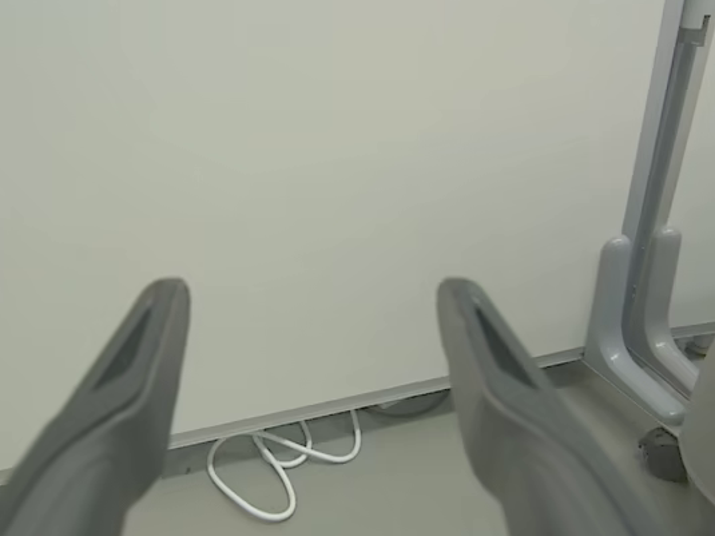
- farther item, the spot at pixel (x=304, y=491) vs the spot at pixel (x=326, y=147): the spot at pixel (x=304, y=491)
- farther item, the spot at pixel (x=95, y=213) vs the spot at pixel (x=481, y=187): the spot at pixel (x=481, y=187)
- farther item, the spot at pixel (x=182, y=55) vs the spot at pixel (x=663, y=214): the spot at pixel (x=663, y=214)
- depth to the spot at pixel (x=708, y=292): 93.3 centimeters
